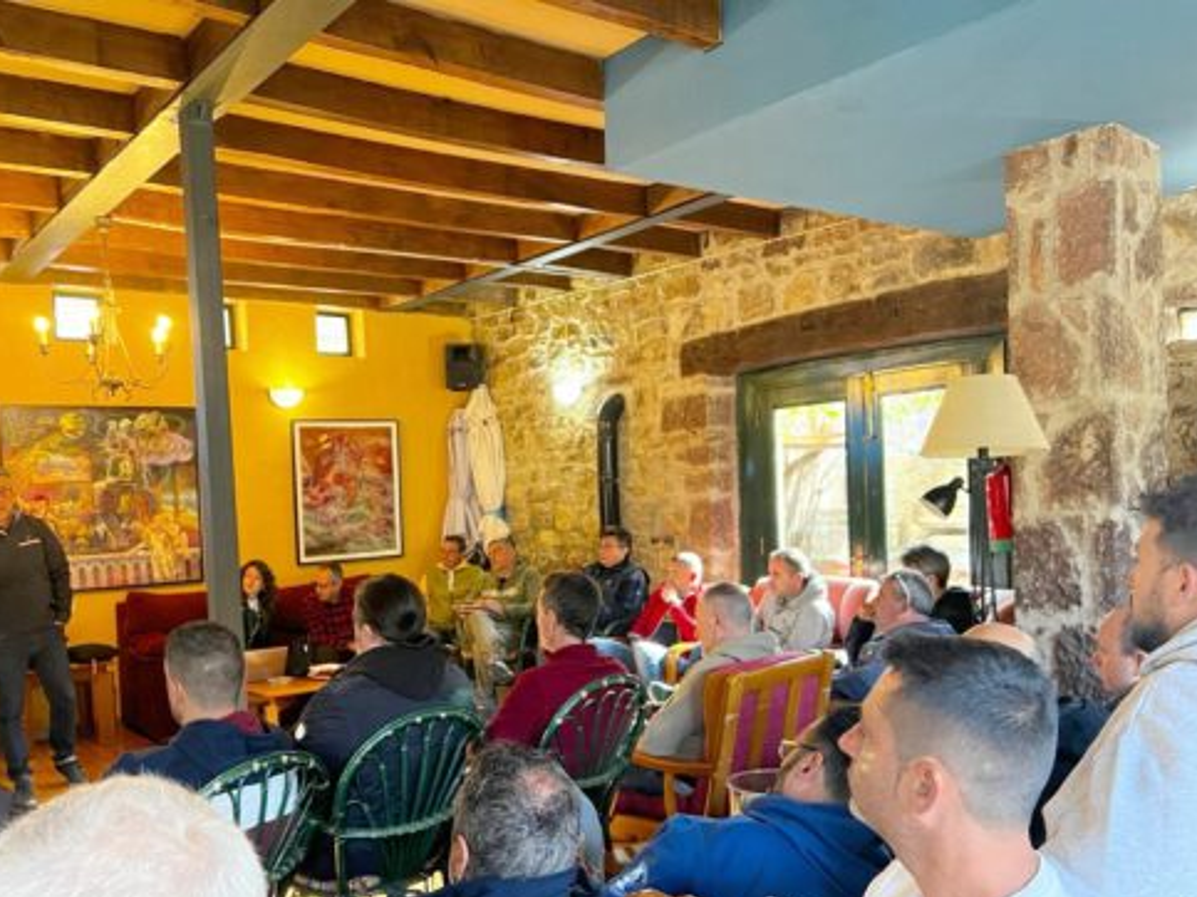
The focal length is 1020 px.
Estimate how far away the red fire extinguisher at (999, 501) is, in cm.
389.1
